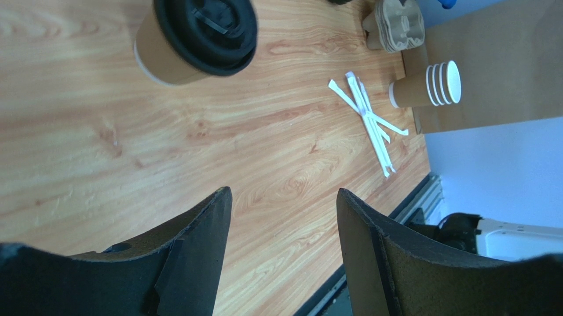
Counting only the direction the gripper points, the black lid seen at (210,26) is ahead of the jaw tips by 12.8 cm.
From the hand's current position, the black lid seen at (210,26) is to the left.
